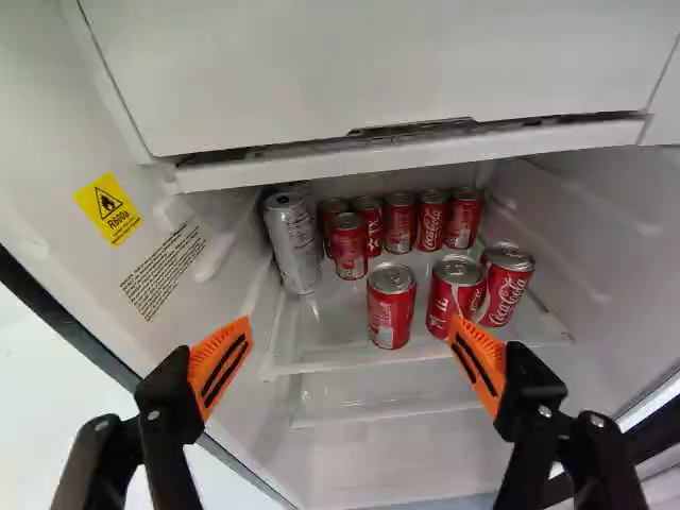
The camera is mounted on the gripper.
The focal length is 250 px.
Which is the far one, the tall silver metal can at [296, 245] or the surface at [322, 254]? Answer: That would be the surface at [322, 254].
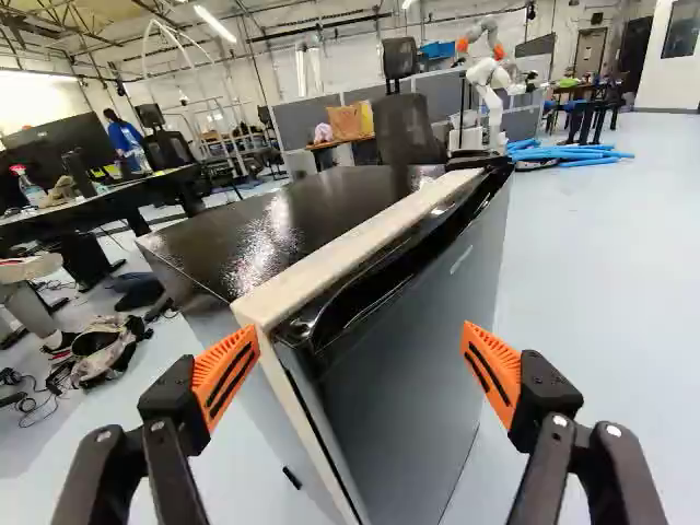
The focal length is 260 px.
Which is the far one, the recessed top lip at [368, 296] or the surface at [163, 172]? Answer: That would be the surface at [163, 172].
